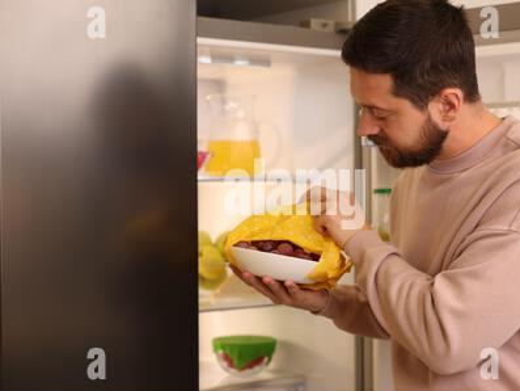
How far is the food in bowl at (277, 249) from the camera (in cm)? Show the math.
Edges: (236, 243), (319, 258)
True size ≈ 13.4 cm
Size in pixels = √((319 - 236)² + (258 - 243)²) = 84 px
Focal length ≈ 1490 px
Depth = focal length × true size / size in pixels = 1490 × 13.4 / 84 = 237.7 cm
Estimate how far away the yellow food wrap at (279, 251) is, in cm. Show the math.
Edges: (225, 255), (347, 256)
True size ≈ 19.4 cm
Size in pixels = √((347 - 225)² + (256 - 255)²) = 122 px
Depth = focal length × true size / size in pixels = 1490 × 19.4 / 122 = 236.9 cm
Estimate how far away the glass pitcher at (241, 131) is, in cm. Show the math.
Edges: (249, 95), (249, 177)
True size ≈ 18.2 cm
Size in pixels = 177 - 95 = 82 px
Depth = focal length × true size / size in pixels = 1490 × 18.2 / 82 = 330.7 cm
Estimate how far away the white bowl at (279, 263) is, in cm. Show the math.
Edges: (230, 250), (316, 266)
True size ≈ 13.8 cm
Size in pixels = √((316 - 230)² + (266 - 250)²) = 87 px
Depth = focal length × true size / size in pixels = 1490 × 13.8 / 87 = 236.3 cm
